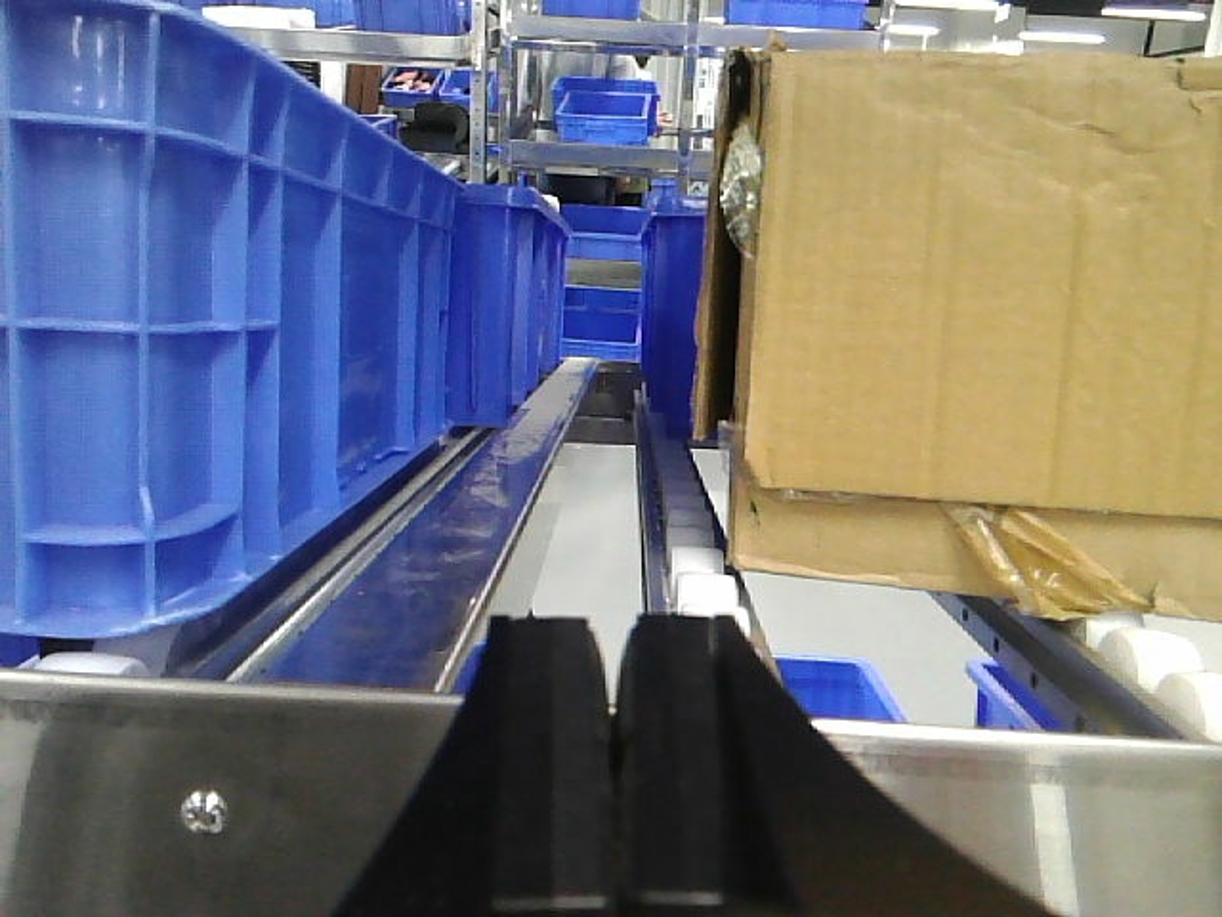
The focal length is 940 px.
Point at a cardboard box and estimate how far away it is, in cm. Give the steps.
Pixel: (955, 289)
Opposite edges: (958, 54), (958, 593)
Apparent size = 593 - 54 = 539 px
Physical size ≈ 18.8 cm
Distance from the camera = focal length * physical size / apparent size = 940 * 18.8 / 539 = 32.8 cm
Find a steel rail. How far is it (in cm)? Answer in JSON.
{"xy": [212, 784], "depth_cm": 20.6}
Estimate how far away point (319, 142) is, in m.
0.33
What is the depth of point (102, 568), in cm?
25.2
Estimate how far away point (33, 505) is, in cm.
24.8
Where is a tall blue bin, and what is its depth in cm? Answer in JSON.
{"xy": [191, 306], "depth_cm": 26.4}
